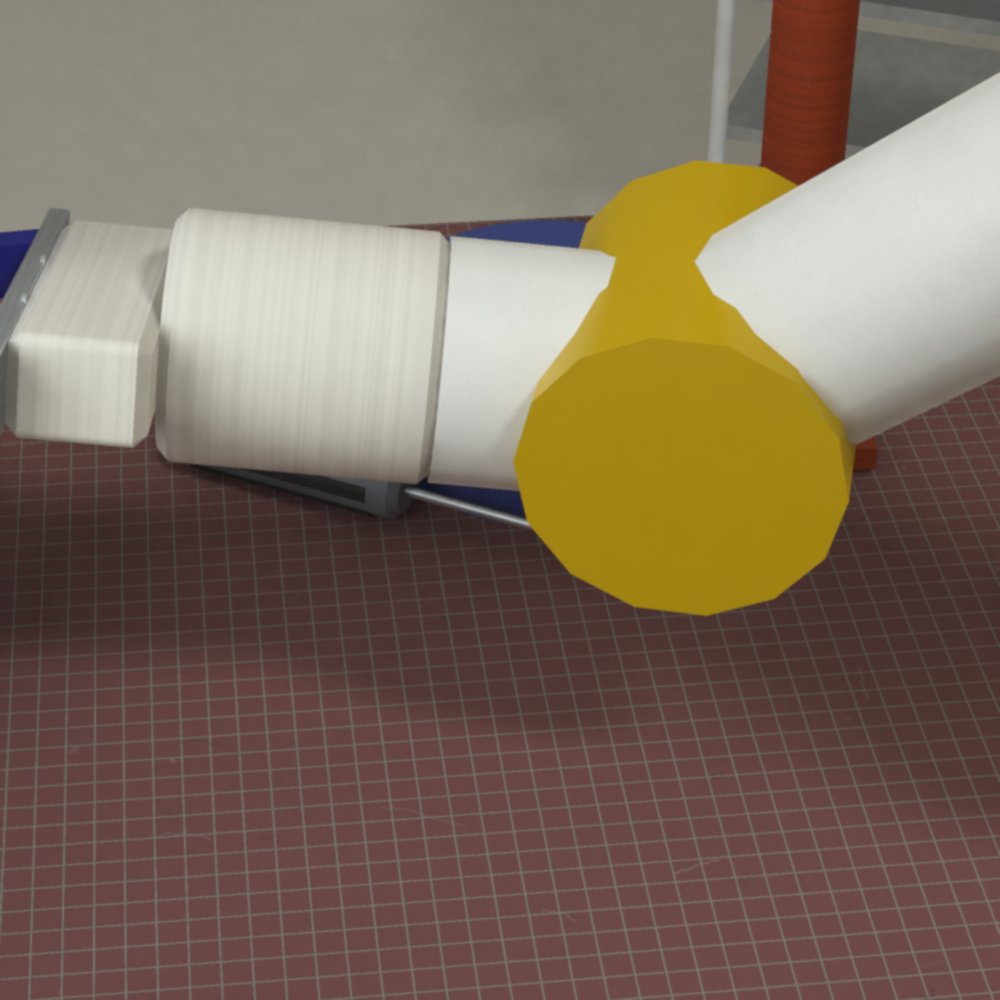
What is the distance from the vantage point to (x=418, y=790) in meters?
0.739

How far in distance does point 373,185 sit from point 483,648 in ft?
6.827

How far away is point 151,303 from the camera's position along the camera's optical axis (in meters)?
0.679

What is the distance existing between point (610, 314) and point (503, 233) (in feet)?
0.760

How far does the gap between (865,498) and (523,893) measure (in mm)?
213

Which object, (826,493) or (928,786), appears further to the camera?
(928,786)

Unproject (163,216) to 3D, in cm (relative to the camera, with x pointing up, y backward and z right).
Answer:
(29.6, -277.4, -35.1)

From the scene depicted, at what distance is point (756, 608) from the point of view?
2.649 feet

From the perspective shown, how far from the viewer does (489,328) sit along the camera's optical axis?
26.52 inches

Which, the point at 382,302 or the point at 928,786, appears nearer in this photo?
the point at 382,302

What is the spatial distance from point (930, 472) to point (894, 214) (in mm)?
249

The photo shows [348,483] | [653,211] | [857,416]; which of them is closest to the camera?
[857,416]

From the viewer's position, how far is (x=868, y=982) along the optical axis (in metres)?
0.681

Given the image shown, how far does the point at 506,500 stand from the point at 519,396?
0.536 ft

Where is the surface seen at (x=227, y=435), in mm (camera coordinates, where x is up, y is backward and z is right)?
(17, -680, -70)

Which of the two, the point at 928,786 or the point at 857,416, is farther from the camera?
the point at 928,786

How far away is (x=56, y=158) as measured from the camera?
2.874 metres

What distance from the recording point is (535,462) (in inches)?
26.63

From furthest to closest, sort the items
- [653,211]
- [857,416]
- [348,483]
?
1. [348,483]
2. [653,211]
3. [857,416]

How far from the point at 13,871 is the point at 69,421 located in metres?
0.133

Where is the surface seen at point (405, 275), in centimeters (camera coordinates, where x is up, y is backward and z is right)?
(5.7, -67.7, -2.4)

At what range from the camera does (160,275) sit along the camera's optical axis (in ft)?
2.300

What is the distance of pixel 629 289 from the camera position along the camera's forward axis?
675 millimetres
